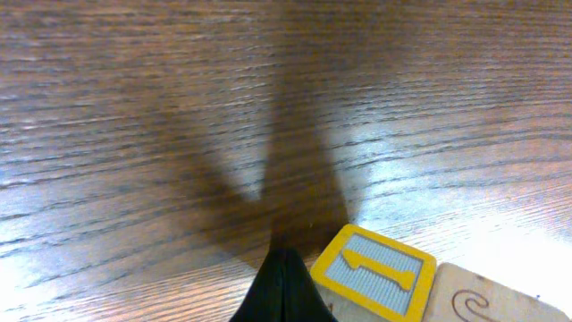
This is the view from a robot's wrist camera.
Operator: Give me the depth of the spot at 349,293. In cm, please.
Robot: 8.2 centimetres
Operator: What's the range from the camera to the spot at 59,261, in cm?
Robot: 7.1 centimetres
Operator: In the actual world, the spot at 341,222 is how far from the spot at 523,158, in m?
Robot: 0.092 metres
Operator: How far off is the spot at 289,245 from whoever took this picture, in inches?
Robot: 3.8 inches
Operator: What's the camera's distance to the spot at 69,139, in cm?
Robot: 6.1 centimetres
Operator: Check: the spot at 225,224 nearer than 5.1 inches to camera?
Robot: yes
